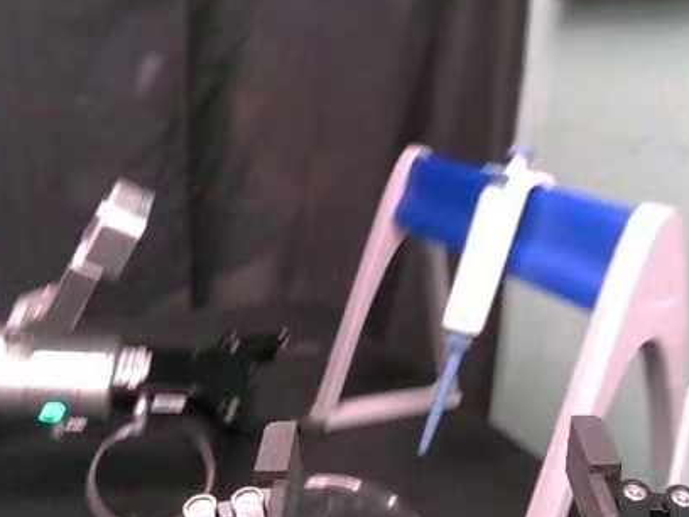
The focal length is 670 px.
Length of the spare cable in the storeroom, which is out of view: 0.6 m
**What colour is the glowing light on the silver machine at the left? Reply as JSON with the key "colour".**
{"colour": "green"}

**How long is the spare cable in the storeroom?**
0.6 m

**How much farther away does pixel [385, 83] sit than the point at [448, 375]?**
Just about 46.0 centimeters.

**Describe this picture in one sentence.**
A blue and white pipette hangs on a stand in front of a dark curtain, with part of a robot arm at the left and gripper fingers at the bottom edge.

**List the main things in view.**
Pipette, stand, robot arm, gripper fingers, dark curtain, pale wall

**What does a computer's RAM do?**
It temporarily holds the data and programs the computer is currently using.

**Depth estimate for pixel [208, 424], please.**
48.4 centimeters.

